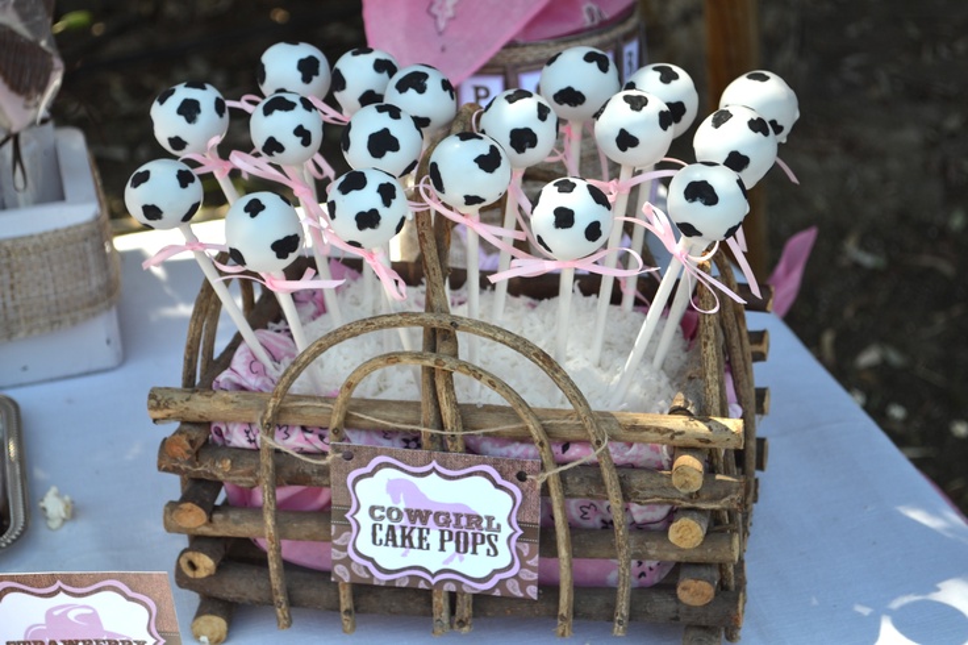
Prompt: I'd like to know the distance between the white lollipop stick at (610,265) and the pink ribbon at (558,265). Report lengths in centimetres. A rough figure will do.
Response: 10

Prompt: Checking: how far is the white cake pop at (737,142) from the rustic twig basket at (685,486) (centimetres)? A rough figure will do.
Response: 16

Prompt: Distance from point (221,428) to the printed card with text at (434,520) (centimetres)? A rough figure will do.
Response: 12

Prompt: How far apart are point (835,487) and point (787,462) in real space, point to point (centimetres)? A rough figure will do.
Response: 4

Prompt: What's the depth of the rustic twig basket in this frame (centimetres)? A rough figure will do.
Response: 80

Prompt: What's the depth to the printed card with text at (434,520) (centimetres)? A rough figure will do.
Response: 82

